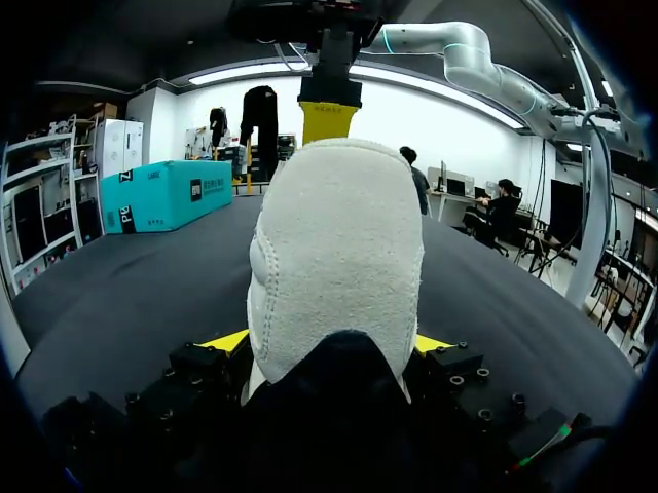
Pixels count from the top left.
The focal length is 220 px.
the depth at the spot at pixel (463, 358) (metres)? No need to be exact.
0.06
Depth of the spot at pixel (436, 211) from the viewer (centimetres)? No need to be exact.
308
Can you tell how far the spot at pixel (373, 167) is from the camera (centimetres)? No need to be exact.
7
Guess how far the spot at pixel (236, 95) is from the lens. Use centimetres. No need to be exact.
256
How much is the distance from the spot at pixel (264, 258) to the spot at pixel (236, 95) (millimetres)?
3785
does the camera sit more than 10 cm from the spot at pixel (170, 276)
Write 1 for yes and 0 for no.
1
